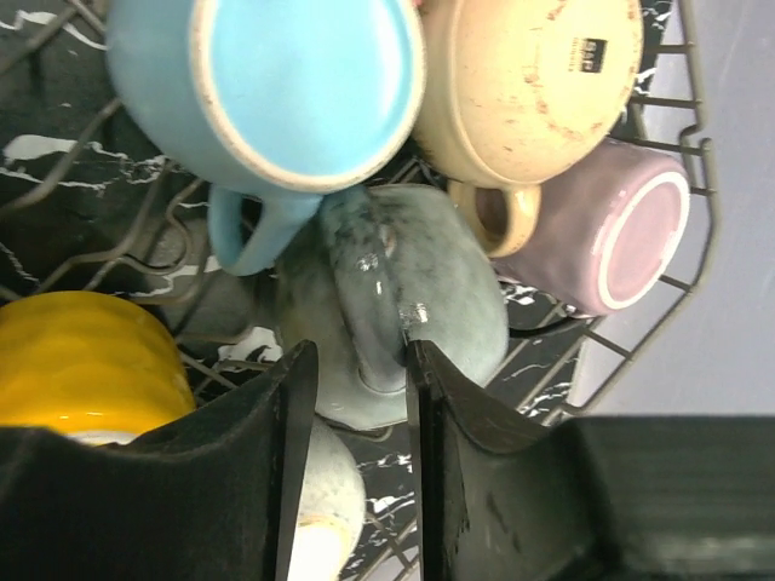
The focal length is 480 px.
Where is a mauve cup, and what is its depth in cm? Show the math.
Position in the image: (614, 211)
Endpoints: (557, 298), (654, 152)
Apparent size = sqrt((654 - 557)**2 + (298 - 152)**2) = 175 px
Actual size ~ 7.9 cm
Depth = focal length * actual size / apparent size = 480 * 7.9 / 175 = 21.7 cm
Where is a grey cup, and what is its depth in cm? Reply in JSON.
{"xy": [389, 269], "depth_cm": 15.4}
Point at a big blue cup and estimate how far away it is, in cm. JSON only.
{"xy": [281, 99], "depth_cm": 10.6}
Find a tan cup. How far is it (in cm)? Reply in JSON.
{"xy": [530, 78], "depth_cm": 15.7}
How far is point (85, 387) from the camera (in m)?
0.141
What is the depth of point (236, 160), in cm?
10.9
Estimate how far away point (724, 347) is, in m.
0.347
